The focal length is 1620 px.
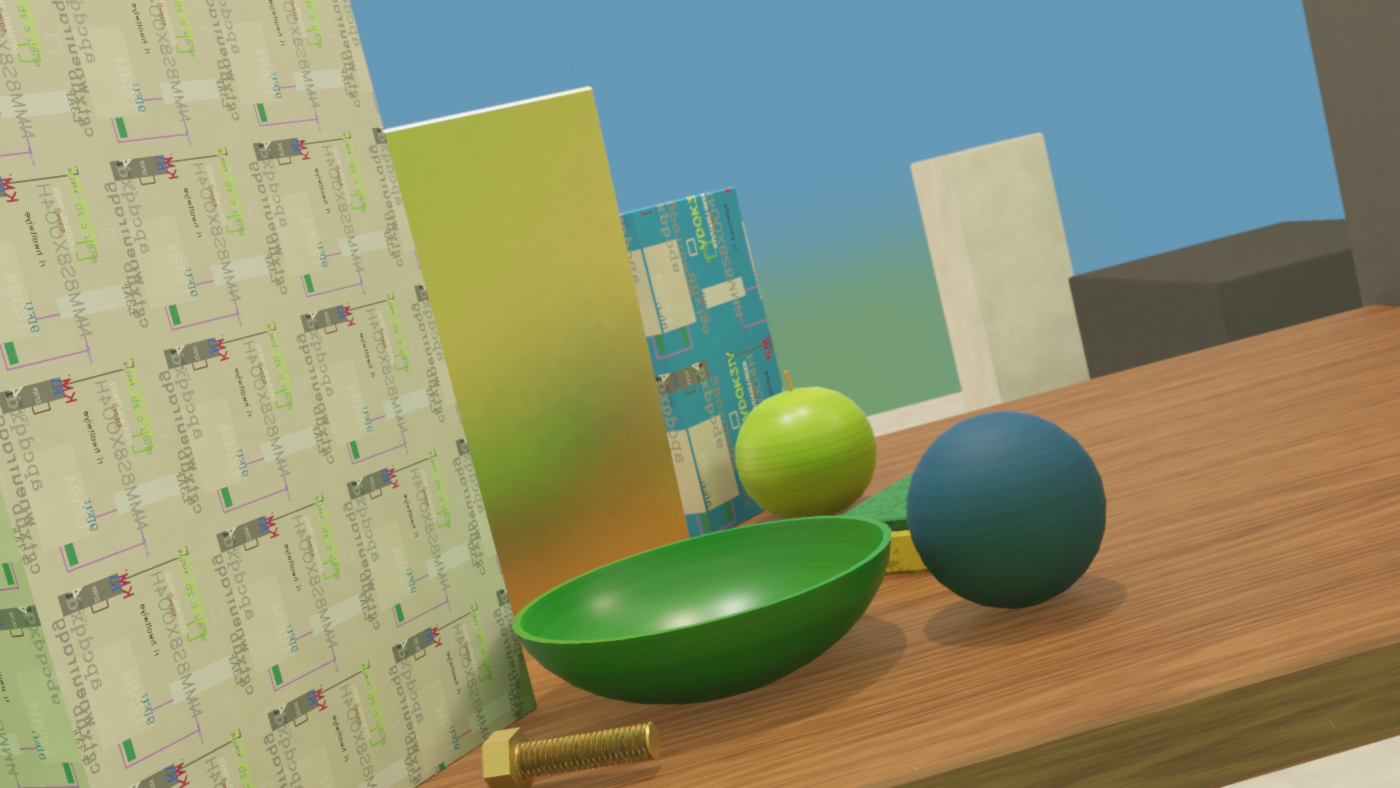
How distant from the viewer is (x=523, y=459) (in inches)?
28.13

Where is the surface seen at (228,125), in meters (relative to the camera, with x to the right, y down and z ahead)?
(-0.152, -0.087, 0.524)

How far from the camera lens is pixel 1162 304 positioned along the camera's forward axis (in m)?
2.274

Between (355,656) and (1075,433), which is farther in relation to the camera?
(1075,433)

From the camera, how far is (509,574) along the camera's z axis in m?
0.717

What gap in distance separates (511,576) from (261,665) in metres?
0.220

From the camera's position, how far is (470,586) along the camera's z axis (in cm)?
58.9

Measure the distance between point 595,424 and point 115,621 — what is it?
0.295 meters

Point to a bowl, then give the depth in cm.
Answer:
(705, 594), 65.1 cm

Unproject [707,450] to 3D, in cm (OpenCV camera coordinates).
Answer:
(0.4, 2.9, 84.3)

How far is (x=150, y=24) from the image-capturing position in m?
0.504

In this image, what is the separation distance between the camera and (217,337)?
50.8cm

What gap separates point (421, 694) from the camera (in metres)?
0.560

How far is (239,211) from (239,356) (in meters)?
0.048

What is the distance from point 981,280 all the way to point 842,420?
2.126 metres

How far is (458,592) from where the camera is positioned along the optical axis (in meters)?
0.583

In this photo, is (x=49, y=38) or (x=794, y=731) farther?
(x=794, y=731)

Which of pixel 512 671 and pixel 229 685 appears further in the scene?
pixel 512 671
